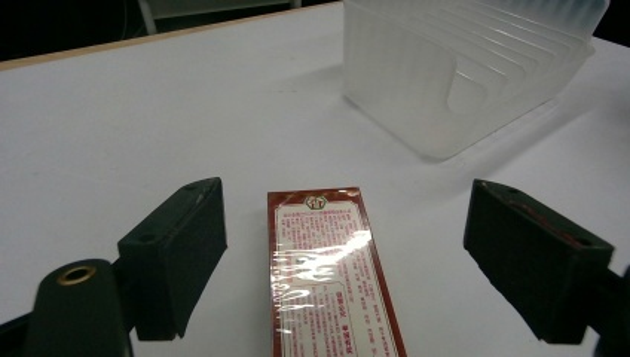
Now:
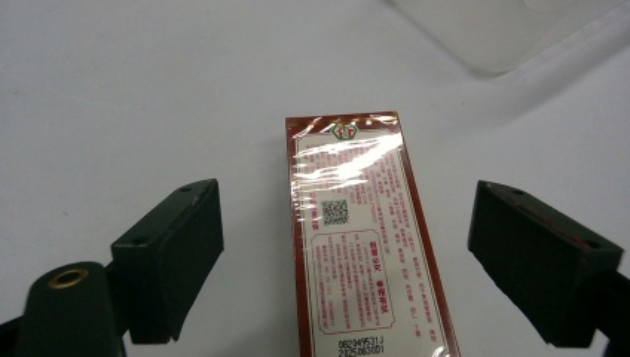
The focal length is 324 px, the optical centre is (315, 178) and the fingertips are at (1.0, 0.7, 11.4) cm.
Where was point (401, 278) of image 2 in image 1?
[364, 323]
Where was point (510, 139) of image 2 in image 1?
[457, 210]
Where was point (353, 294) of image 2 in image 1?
[321, 337]
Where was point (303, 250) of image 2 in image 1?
[279, 300]
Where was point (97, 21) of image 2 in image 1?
[114, 118]
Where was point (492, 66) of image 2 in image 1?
[437, 153]
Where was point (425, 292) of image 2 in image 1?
[384, 334]
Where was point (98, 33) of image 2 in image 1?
[114, 127]
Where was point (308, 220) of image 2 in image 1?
[283, 275]
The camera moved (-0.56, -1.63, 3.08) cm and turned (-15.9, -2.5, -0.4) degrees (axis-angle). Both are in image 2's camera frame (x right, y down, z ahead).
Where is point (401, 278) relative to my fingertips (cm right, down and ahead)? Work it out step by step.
Same point in image 1: (364, 323)
Lens distortion: small
Corrected for the turn = (364, 323) rotated by (15.9, 2.5, 0.4) degrees = (374, 226)
Disparity in y = 226 - 278 = -52 px
Pixels from centre = 226 - 178 = 48 px
Depth = (focal length * move down - pixels from centre * move ahead) / disparity = (324 * (-1.63) - 48 * 3.08) / (-52) = (-528.12 - 147.84) / (-52) = -675.96 / (-52) = 13.0 cm
Right of the camera = (x - centre x) * depth / focal length = (401 - 315) * 13.0 / 324 = 3.5 cm
Down from the camera = (y - centre y) * depth / focal length = (278 - 178) * 13.0 / 324 = 4.0 cm
From the fingertips = (right, down, depth) - fingertips = (3.5, 4.0, 13.0) - (1.0, 0.7, 11.4) = (2.5, 3.3, 1.6) cm
Between the fingers? no
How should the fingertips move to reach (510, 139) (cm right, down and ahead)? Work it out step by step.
Same point in image 1: (457, 210)
Lens distortion: small
Corrected for the turn = (457, 210) rotated by (15.9, 2.5, 0.4) degrees = (476, 120)
Disparity in x = 476 - 510 = -34 px
Pixels from centre = 476 - 315 = 161 px
Depth = (focal length * move right - pixels from centre * move ahead) / disparity = (324 * (-0.56) - 161 * 3.08) / (-34) = (-181.44 - 495.88) / (-34) = -677.32 / (-34) = 19.9 cm
Right of the camera ≈ 12.1 cm
Down from the camera ≈ -2.5 cm
From the fingertips = (right, down, depth) - fingertips = (12.1, -2.5, 19.9) - (1.0, 0.7, 11.4) = (11.1, -3.2, 8.5) cm
Between the fingers? no
